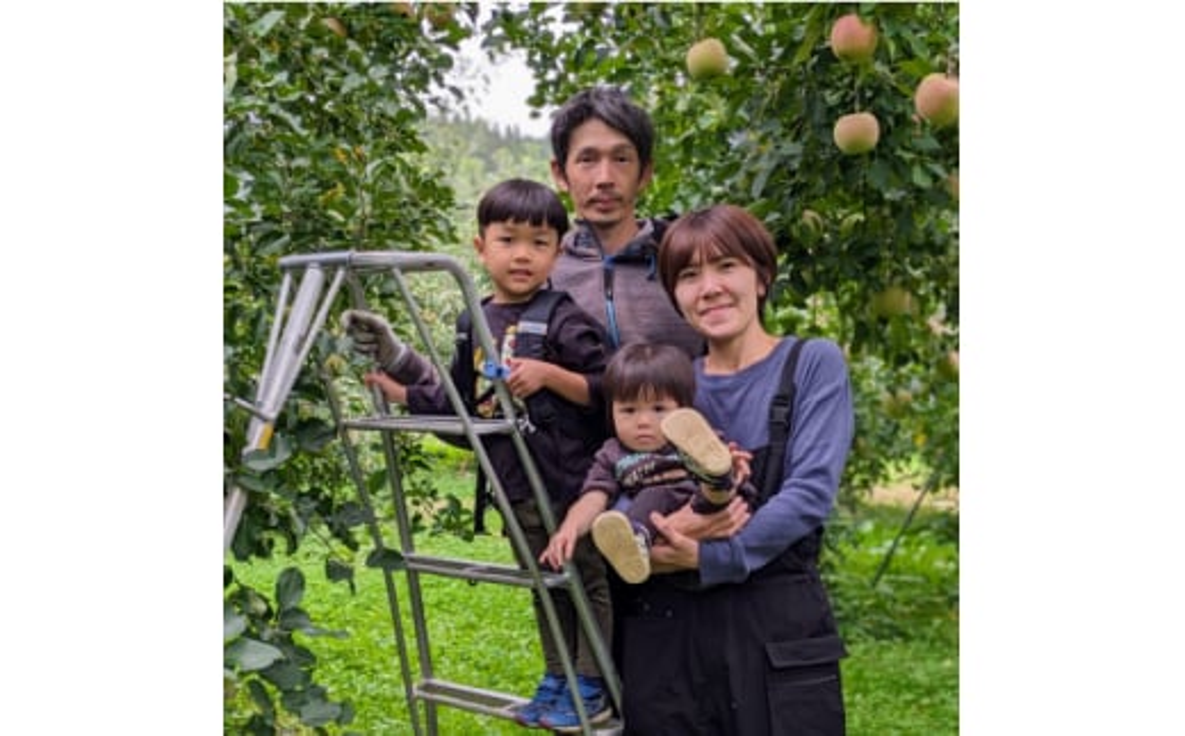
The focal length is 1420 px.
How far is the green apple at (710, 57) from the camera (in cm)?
289.6
